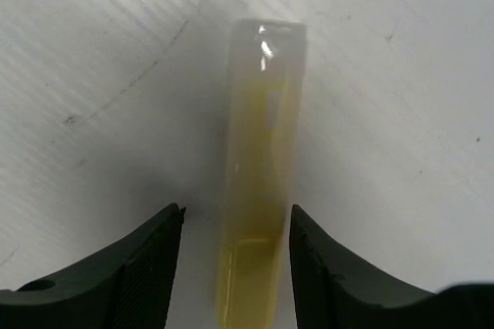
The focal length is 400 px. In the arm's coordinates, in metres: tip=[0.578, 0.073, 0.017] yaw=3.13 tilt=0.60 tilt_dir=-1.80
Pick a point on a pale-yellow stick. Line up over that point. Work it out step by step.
Pale-yellow stick: pixel (260, 151)
Going straight down, the gripper lands at: (233, 212)
Gap right in the image: about 0.009 m
Gap up in the image: about 0.024 m
Image right, in the arm's axes = (cos(yaw), sin(yaw)) = (cos(3.13), sin(3.13)) = (-1.000, 0.012)
Image up, in the arm's axes = (-sin(yaw), cos(yaw)) = (-0.012, -1.000)
Move = gap right * image right + gap up * image up = 0.009 * (-1.000, 0.012) + 0.024 * (-0.012, -1.000) = (-0.009, -0.024) m
Target = tip + move = (0.578, 0.073) + (-0.009, -0.024) = (0.569, 0.049) m
Length of the move = sqrt((-0.009)^2 + (-0.024)^2) = 0.026 m
Lined up before moving (within 0.02 m)? 0.026 >= 0.02, so no
